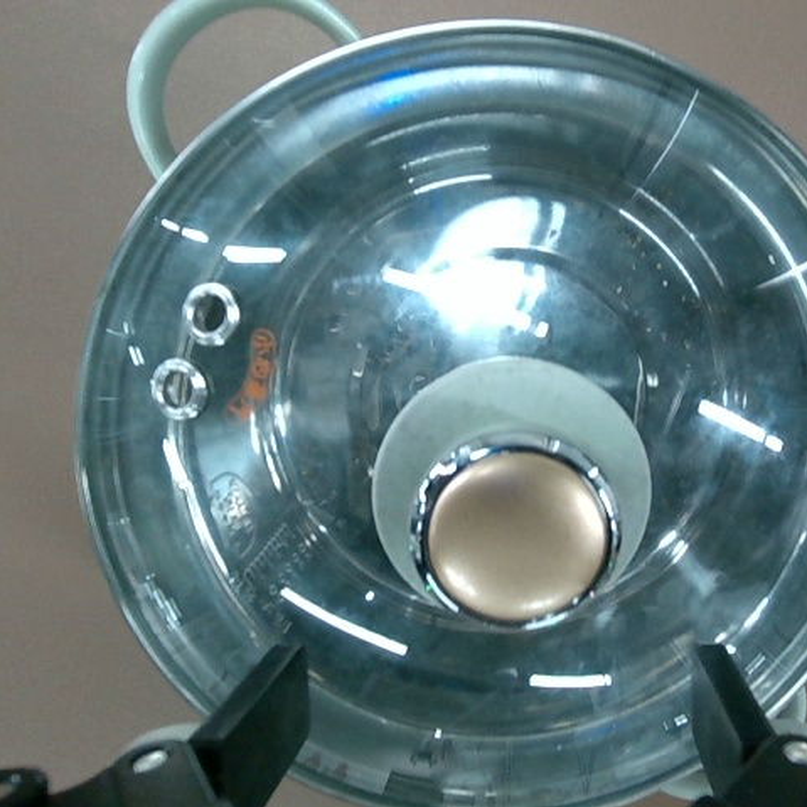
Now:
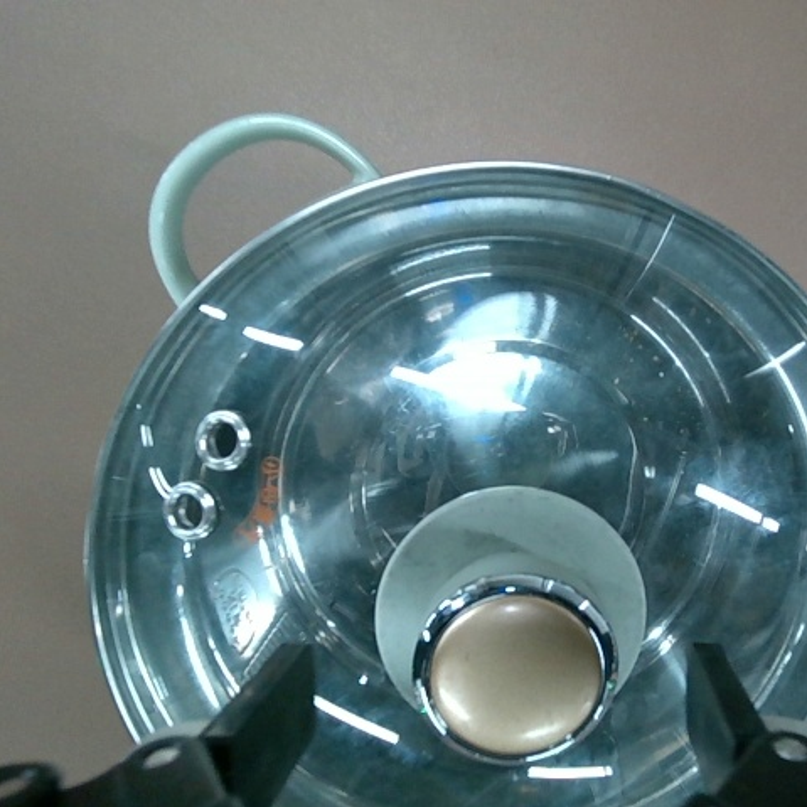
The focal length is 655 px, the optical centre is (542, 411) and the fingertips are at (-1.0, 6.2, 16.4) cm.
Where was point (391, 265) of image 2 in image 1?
[383, 152]
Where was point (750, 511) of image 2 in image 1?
[754, 429]
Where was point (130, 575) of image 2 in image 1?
[121, 464]
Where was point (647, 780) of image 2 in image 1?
[645, 689]
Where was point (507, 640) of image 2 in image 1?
[508, 501]
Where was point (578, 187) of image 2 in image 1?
[587, 55]
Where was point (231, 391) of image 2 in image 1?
[219, 272]
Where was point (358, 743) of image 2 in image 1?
[365, 656]
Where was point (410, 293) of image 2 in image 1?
[402, 195]
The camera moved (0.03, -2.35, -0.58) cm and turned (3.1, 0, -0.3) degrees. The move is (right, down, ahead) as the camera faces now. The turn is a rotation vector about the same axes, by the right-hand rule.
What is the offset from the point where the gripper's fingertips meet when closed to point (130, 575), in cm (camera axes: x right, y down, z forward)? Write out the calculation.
Same point in image 1: (121, 464)
Lens distortion: small
With the camera's turn undone = (121, 464) rotated by (-3.1, 0, 0.3) degrees = (118, 498)
Shift in y = 498 - 575 = -77 px
Pixels from centre = 498 - 411 = 87 px
Depth = (focal length * move down - pixels from centre * move ahead) / shift = (655 * (-2.35) - 87 * (-0.58)) / (-77) = (-1539.25 - (-50.46)) / (-77) = -1488.79 / (-77) = 19.3 cm
Right of the camera ≈ -12.3 cm
Down from the camera ≈ 4.9 cm
Offset = (right, down, depth) - fingertips = (-12.3, 4.9, 19.3) - (-1.0, 6.2, 16.4) = (-11.3, -1.3, 2.9) cm
Between the fingers? no
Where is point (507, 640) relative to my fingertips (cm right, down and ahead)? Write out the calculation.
Same point in image 1: (508, 501)
Lens distortion: small
With the camera's turn undone = (508, 501) rotated by (-3.1, 0, 0.3) degrees = (507, 537)
Shift in y = 537 - 640 = -103 px
Pixels from centre = 537 - 411 = 126 px
Depth = (focal length * move down - pixels from centre * move ahead) / shift = (655 * (-2.35) - 126 * (-0.58)) / (-103) = (-1539.25 - (-73.08)) / (-103) = -1466.17 / (-103) = 14.2 cm
Right of the camera = (x - centre x) * depth / focal length = (507 - 542) * 14.2 / 655 = -0.8 cm
Down from the camera = (y - centre y) * depth / focal length = (640 - 411) * 14.2 / 655 = 5.0 cm
Offset = (right, down, depth) - fingertips = (-0.8, 5.0, 14.2) - (-1.0, 6.2, 16.4) = (0.2, -1.2, -2.2) cm
Between the fingers? maybe
